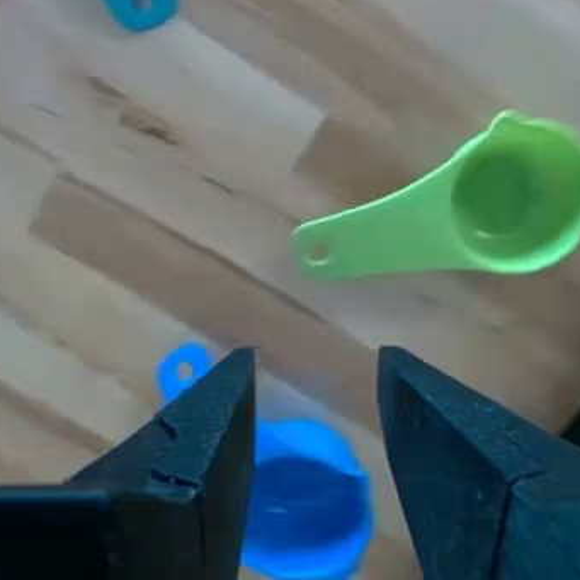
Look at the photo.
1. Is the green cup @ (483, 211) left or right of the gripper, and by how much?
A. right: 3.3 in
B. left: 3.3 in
A. right: 3.3 in
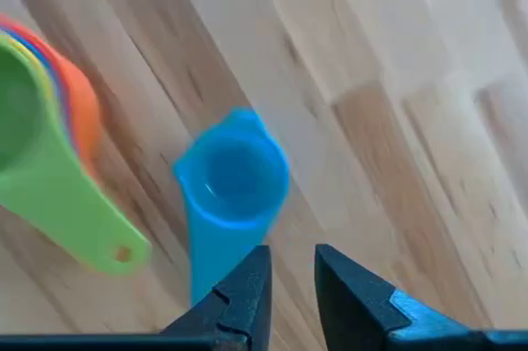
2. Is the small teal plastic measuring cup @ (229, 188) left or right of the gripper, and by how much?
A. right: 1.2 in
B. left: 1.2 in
B. left: 1.2 in
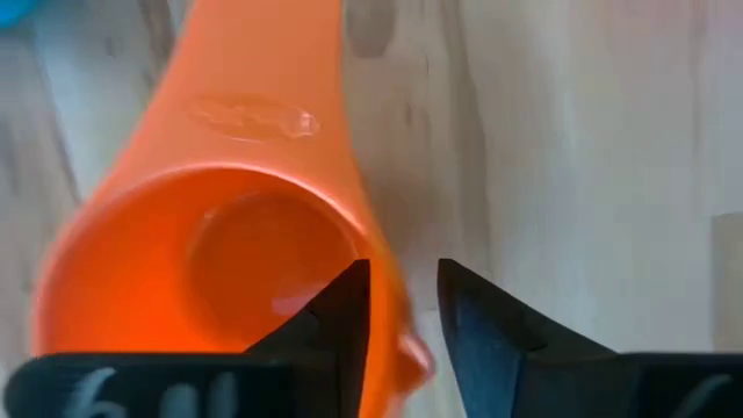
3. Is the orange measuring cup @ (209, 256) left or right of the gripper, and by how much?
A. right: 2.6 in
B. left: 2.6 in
B. left: 2.6 in
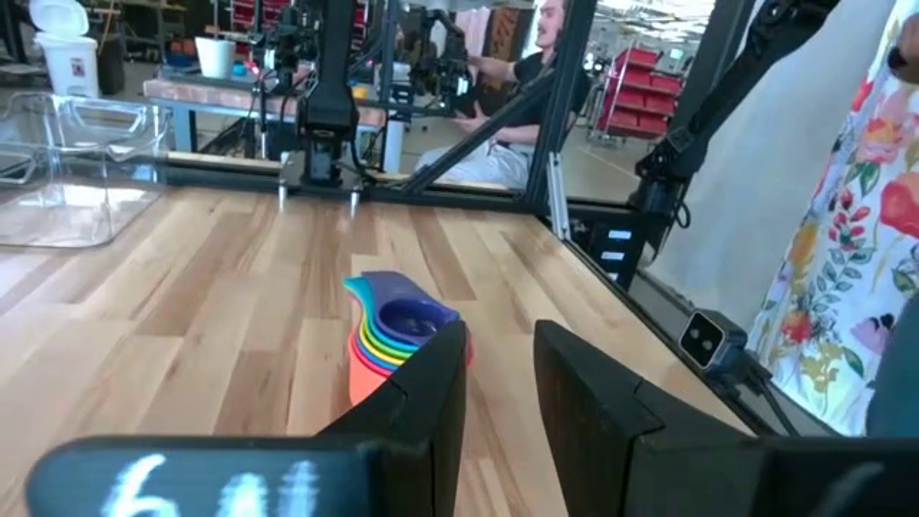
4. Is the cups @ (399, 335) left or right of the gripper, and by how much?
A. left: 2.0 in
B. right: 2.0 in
A. left: 2.0 in
